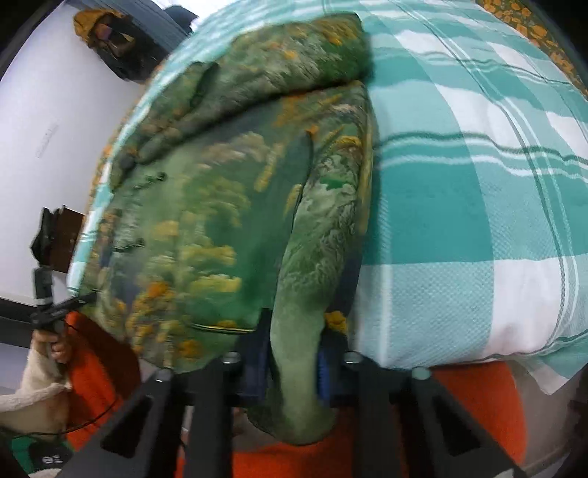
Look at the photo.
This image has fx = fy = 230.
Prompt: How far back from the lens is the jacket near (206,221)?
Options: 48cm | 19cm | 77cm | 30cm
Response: 19cm

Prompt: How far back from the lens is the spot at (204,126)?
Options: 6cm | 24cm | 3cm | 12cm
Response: 24cm

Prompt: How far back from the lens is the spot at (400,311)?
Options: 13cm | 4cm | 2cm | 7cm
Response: 13cm

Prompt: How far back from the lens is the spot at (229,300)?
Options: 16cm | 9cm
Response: 16cm

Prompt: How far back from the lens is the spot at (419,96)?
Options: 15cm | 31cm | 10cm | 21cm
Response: 15cm

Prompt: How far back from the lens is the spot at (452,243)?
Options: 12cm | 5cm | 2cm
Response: 12cm

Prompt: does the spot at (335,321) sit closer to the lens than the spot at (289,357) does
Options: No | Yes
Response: No

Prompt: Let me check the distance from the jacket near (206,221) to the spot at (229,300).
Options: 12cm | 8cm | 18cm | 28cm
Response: 8cm

